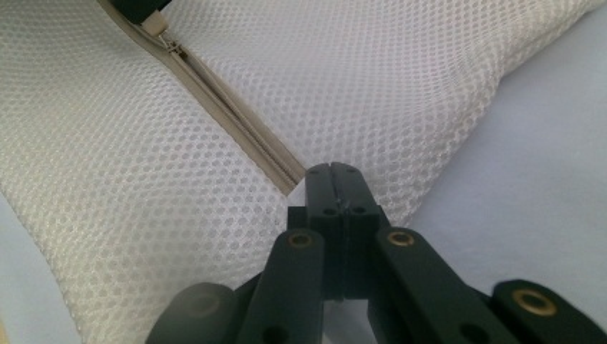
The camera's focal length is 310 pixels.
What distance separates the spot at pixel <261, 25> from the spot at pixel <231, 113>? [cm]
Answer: 7.6
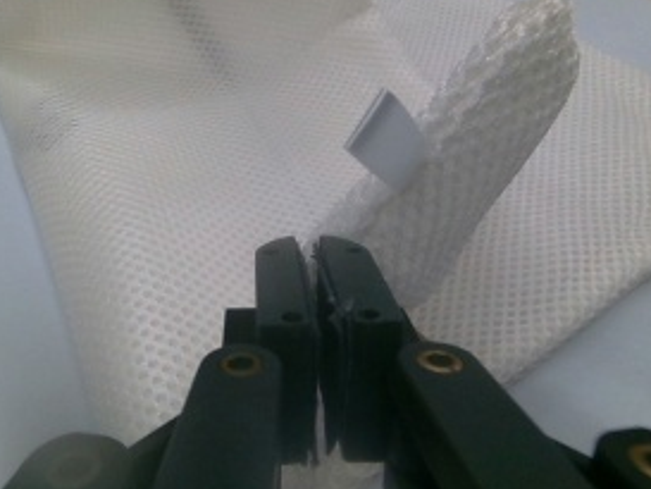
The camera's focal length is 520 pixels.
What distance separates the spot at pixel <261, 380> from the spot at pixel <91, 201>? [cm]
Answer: 16.1
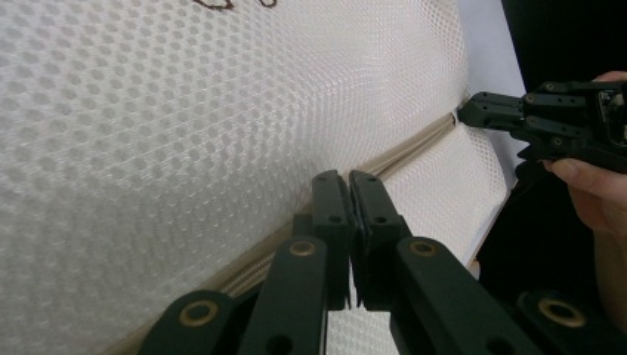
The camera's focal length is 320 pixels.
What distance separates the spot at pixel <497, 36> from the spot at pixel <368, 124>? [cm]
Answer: 27.7
